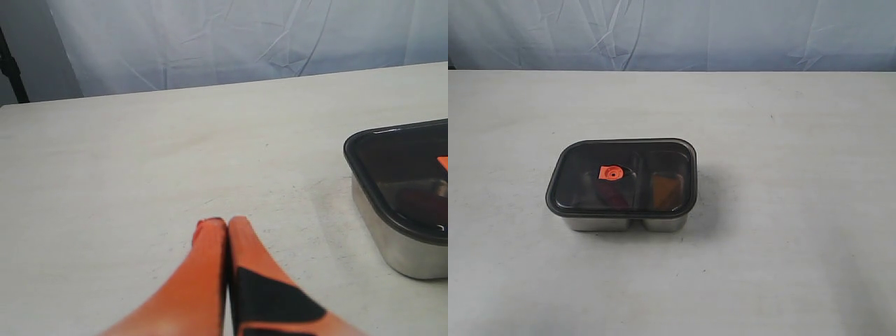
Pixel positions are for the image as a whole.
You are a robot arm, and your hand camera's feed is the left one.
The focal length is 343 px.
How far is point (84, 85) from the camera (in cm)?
75.1
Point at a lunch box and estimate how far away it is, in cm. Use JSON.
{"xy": [392, 238], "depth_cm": 29.4}
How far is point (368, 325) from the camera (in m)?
0.268
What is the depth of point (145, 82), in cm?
75.0
